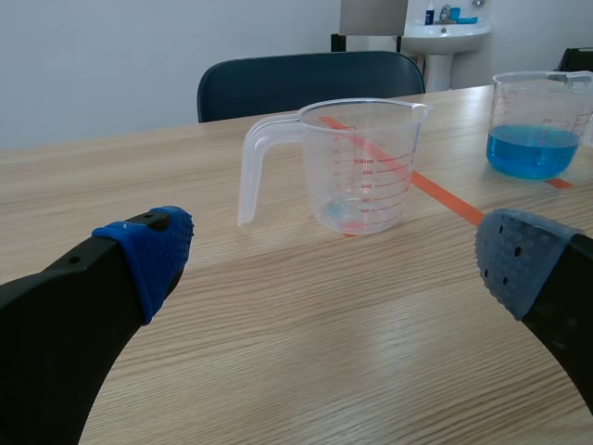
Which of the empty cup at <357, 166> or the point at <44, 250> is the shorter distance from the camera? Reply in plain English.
Of the empty cup at <357, 166> and the point at <44, 250>, the camera is closer to the empty cup at <357, 166>.
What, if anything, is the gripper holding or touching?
Nothing; the gripper is open.
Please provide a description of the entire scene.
Two transparent measuring cups with red markings stand on a light wood-grain table, one of them containing blue liquid and the other apparently holding little or nothing. The two fingers of a gripper, fitted with blue and grayish-blue pads, extend in from the sides, and a strip of red tape runs across the table. A dark chair and a white washbasin are visible in the background.
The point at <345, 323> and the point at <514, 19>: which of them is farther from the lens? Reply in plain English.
From the camera's viewpoint, the farther of the point at <345, 323> and the point at <514, 19> is the point at <514, 19>.
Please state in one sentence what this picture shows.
The picture shows an open gripper facing a wooden table on which two clear measuring cups stand, one with blue liquid inside.
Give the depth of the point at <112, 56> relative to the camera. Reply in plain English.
The estimated depth of the point at <112, 56> from the camera is 143.8 cm.
